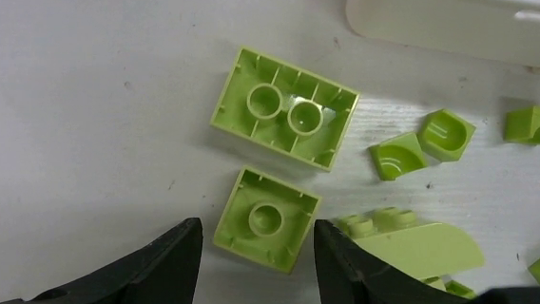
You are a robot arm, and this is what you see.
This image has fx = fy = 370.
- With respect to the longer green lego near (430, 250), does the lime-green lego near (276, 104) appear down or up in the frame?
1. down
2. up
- 2
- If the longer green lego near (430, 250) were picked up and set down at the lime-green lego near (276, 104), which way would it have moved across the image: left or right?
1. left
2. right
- 1
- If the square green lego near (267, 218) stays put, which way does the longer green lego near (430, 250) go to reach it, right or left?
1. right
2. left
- 2
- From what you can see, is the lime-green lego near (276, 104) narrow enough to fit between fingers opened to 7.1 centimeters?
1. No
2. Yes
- 2
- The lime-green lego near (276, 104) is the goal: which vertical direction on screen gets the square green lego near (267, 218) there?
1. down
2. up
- 2
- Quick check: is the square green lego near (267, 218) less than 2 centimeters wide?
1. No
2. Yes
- 1
